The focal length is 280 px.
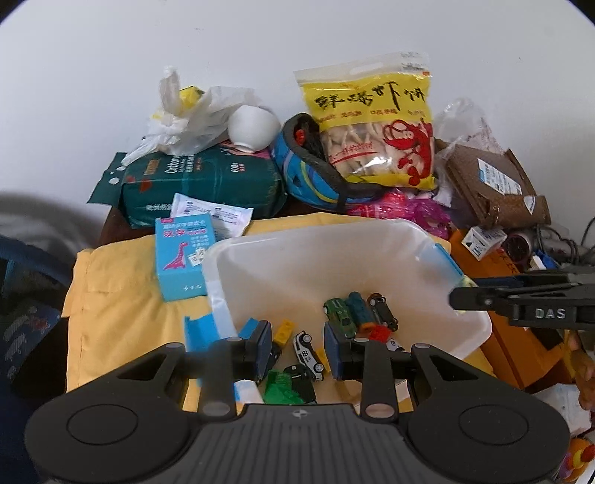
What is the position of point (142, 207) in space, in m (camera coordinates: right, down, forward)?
(-0.257, -0.094, 0.405)

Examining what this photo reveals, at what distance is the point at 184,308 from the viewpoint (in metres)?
0.342

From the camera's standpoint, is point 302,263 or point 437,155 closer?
point 302,263

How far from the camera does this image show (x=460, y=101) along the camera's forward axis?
1.435 feet

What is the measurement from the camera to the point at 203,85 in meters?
0.445

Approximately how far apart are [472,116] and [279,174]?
0.486 metres

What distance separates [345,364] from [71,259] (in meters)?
0.921

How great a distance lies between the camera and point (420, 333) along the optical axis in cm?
35.3

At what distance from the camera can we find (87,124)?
0.416 meters

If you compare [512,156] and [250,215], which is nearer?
[250,215]

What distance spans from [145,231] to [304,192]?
0.961ft

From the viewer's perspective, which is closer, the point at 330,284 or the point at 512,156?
the point at 330,284

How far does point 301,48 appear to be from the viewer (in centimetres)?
42.1

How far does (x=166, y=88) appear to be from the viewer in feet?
0.809

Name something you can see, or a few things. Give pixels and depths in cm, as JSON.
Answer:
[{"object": "white police car", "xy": [308, 352], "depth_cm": 32.2}, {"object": "green brick", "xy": [283, 389], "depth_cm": 28.7}, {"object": "white plastic bin", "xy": [439, 335], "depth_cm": 31.8}]

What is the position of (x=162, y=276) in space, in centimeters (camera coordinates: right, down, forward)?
(-15.9, 1.4, 30.3)

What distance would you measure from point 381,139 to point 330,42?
23.1cm

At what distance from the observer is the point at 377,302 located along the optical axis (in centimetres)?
40.3
